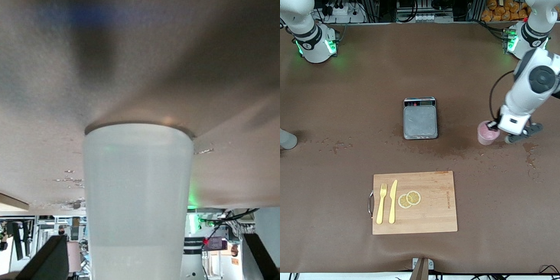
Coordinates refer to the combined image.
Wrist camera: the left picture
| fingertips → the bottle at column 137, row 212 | 2.0 cm |
